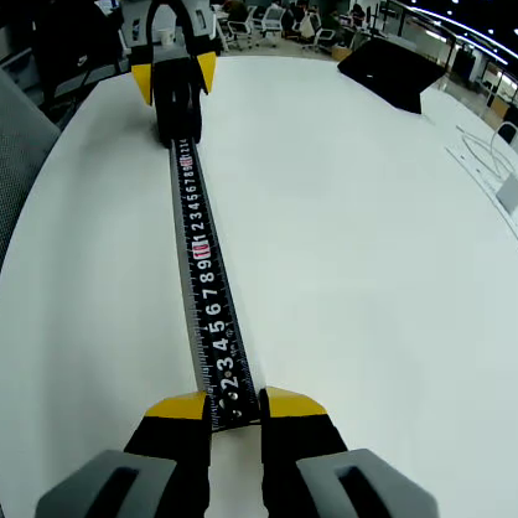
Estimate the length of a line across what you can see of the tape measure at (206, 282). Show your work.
True size: about 2.6 cm
Endpoints: (182, 289), (225, 278)
Size in pixels = sqrt((225 - 182)^2 + (289 - 278)^2) = 44 px
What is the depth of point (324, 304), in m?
0.15
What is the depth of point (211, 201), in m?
0.20
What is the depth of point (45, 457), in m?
0.10
